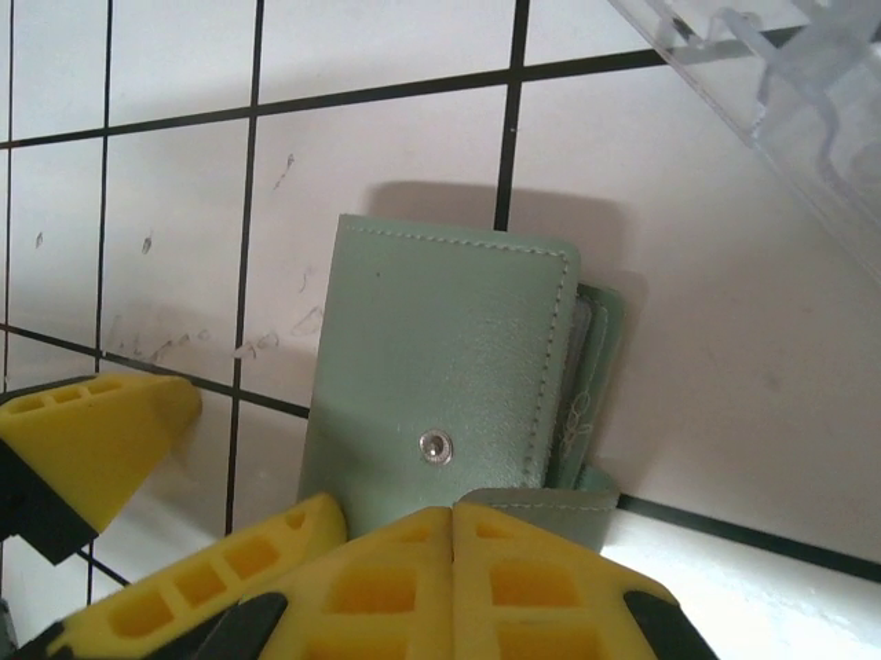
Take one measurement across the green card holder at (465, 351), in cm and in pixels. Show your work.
Real size ~ 7.4 cm
Edges: (317, 372), (599, 403)
Size in the image = sqrt((599 - 317)**2 + (403 - 372)**2) = 284 px
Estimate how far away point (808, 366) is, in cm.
10.5
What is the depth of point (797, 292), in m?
0.106
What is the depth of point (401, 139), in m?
0.155
